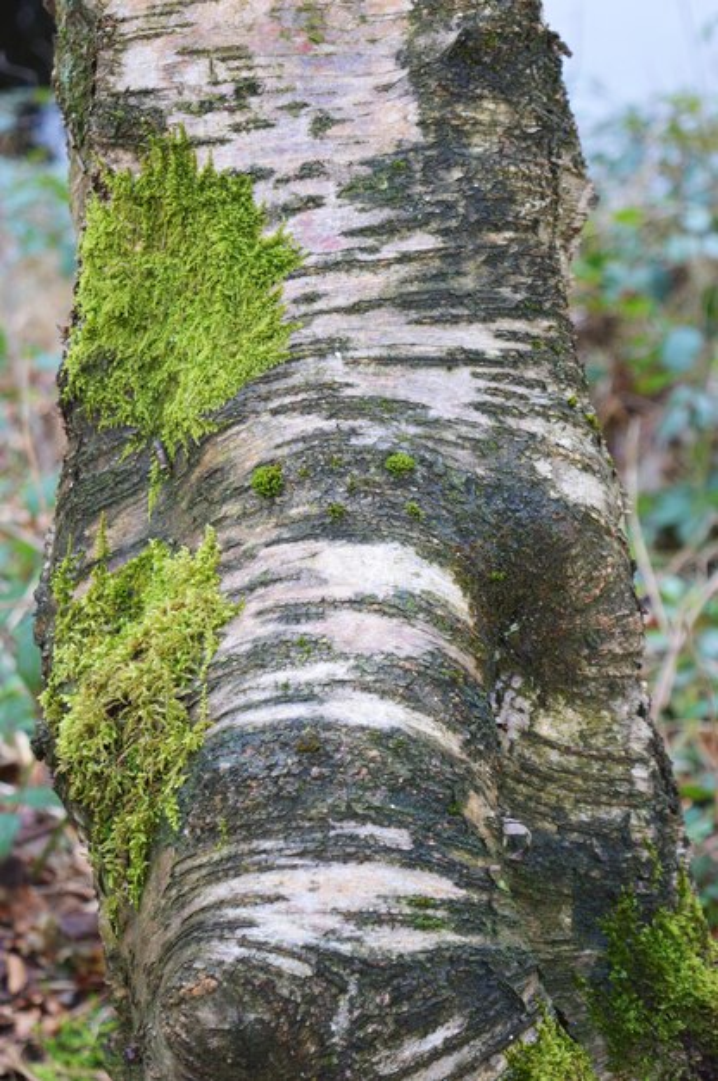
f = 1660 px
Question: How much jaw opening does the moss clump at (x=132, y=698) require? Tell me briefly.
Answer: About 7.7 centimetres, judging by the image.

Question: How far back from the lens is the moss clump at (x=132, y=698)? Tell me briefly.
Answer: 80.2 centimetres.

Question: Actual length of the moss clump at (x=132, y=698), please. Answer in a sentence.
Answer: It's 18.5 centimetres long.

